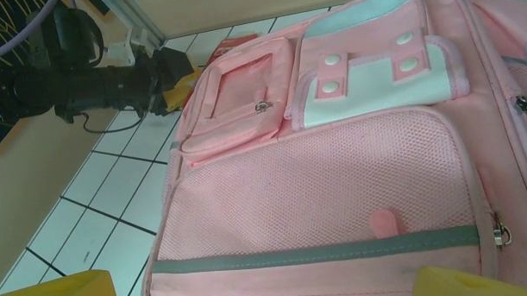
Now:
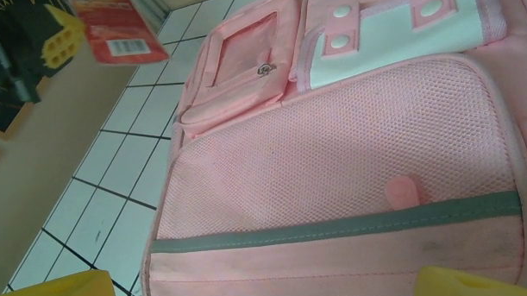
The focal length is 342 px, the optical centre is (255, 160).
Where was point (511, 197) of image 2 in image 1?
[472, 230]
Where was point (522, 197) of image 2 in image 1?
[479, 230]
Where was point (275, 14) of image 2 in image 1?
[271, 55]
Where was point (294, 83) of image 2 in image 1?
[289, 121]
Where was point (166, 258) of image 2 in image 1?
[167, 278]
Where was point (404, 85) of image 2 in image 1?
[386, 131]
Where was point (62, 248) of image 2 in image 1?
[48, 268]
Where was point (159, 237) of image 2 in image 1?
[159, 258]
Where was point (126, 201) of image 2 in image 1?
[117, 222]
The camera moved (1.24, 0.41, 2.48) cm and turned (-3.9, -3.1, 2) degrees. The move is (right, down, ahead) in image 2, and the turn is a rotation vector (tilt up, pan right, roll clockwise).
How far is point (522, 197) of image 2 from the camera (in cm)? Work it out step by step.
Same point in image 1: (479, 230)
Lens distortion: small
Corrected for the turn = (479, 230) rotated by (3.9, 3.1, -2) degrees = (506, 200)
Shift in x = 506 − 522 = -16 px
Pixels from centre = 506 − 255 = 251 px
Depth = (focal length × move right − pixels from centre × move ahead) ÷ shift = (342 × 1.24 − 251 × 2.48) ÷ (-16) = (424.08 − 622.48) ÷ (-16) = -198.4 ÷ (-16) = 12.4 cm
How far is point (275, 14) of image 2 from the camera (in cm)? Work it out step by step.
Same point in image 1: (271, 55)
Lens distortion: small
Corrected for the turn = (271, 55) rotated by (3.9, 3.1, -2) degrees = (286, 28)
Shift in y = 28 − 14 = 14 px
Pixels from centre = 28 − 160 = -132 px
Depth = (focal length × move down − pixels from centre × move ahead) ÷ shift = (342 × 0.41 − (-132) × 2.48) ÷ 14 = (140.22 − (-327.36)) ÷ 14 = 467.58 ÷ 14 = 33.4 cm
